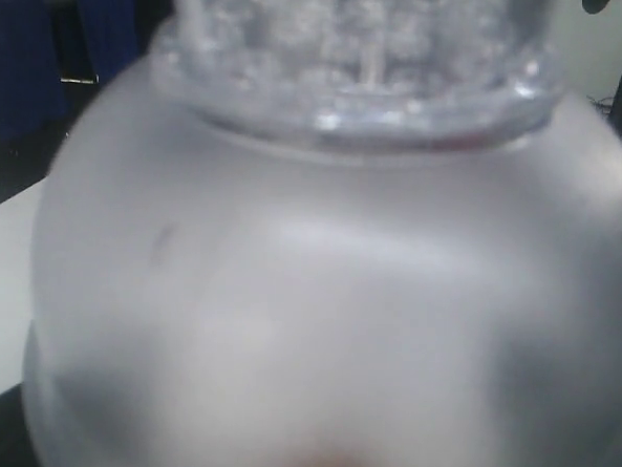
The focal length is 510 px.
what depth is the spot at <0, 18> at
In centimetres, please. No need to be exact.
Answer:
103 centimetres
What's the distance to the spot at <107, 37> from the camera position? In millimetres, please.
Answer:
1460 millimetres
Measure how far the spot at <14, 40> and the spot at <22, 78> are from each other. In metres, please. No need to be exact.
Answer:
0.08 metres
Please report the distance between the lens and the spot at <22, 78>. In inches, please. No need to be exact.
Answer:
43 inches
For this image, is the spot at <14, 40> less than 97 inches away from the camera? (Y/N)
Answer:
Y
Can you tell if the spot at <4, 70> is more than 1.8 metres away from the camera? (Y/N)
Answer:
N
